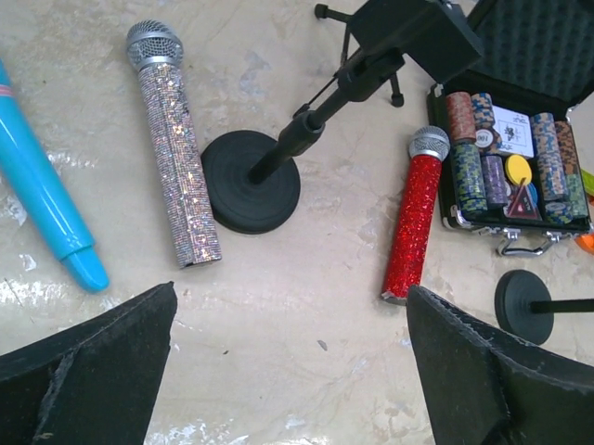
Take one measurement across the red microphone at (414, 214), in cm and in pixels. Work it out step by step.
Real size ~ 3.9 cm
Edges: (399, 211), (432, 218)
Size in pixels = sqrt((432 - 399)**2 + (218 - 211)**2) = 34 px
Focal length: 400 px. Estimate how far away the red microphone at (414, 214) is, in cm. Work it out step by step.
Distance from the camera = focal length * real size / size in pixels = 400 * 3.9 / 34 = 45.9 cm
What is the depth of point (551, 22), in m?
0.53
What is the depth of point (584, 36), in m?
0.56
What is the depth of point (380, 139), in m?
0.52
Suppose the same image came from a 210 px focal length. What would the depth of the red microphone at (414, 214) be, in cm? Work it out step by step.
Distance from the camera = focal length * real size / size in pixels = 210 * 3.9 / 34 = 24.1 cm
